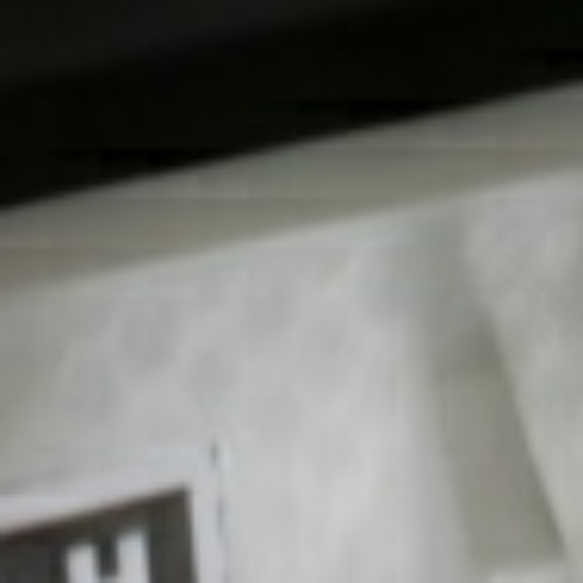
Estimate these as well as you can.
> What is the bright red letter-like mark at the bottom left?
It's white, not red, and looks like an H.
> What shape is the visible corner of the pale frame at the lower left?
Roughly a right angle
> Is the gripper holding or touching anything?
No gripper can be seen in the photo, and nothing is visibly being held.
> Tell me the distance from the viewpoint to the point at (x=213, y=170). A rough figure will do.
Around 10 cm.
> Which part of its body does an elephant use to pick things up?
An elephant uses its trunk to pick things up.
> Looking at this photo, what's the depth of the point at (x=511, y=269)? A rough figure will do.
9 cm.
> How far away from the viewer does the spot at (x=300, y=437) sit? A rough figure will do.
It's 10 cm away.
